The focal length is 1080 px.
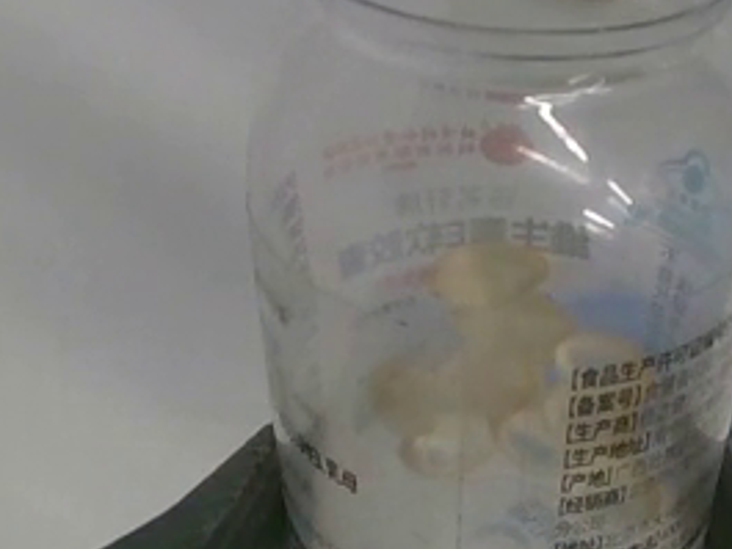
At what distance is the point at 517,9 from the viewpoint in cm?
12.0

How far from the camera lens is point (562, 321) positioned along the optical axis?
0.109 m

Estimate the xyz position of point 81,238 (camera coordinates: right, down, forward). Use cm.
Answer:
(-8.4, -1.0, 34.1)

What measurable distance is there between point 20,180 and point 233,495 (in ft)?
0.836

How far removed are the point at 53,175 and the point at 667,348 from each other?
0.894ft

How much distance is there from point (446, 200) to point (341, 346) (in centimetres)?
1.9

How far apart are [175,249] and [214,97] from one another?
0.049 metres

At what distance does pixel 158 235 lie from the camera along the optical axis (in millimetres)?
334

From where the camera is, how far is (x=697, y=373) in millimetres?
115

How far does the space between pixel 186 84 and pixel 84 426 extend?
10.8 centimetres

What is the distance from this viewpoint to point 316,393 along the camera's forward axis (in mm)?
118

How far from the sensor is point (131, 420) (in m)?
0.320

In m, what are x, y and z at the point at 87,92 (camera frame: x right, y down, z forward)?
(-0.086, -0.056, 0.355)

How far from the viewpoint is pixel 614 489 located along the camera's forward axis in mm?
110

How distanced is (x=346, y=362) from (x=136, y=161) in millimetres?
241

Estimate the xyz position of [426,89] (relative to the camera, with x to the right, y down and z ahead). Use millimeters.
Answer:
(7, -20, 120)

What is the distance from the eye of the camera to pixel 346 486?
4.56 inches

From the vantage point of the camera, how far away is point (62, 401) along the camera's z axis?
1.076ft
